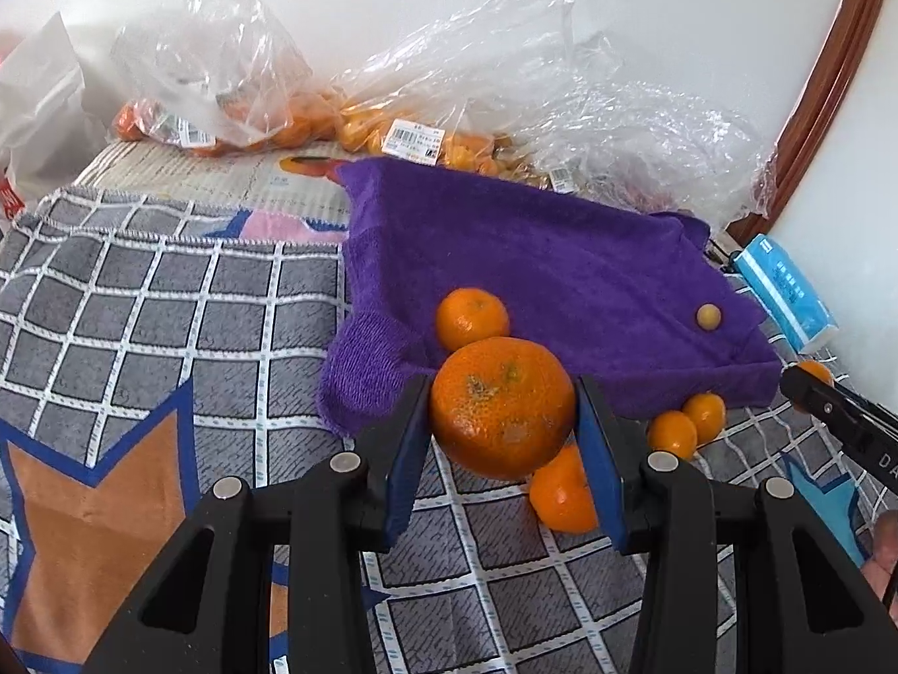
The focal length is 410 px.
Camera-relative depth: does the blue tissue pack move closer or farther to get to the oval orange fruit seen at column 503, row 396? closer
The oval orange fruit seen at column 503, row 396 is the target. Which way does the blue tissue pack have to move in the image to reach it, right or left? left
Given a 86 mm finger opening, is the oval orange fruit seen at column 503, row 396 narrow enough? (Y/N) Y
Using the blue tissue pack as the anchor, which vertical direction in the image is the oval orange fruit seen at column 503, row 396? Answer up or down. down
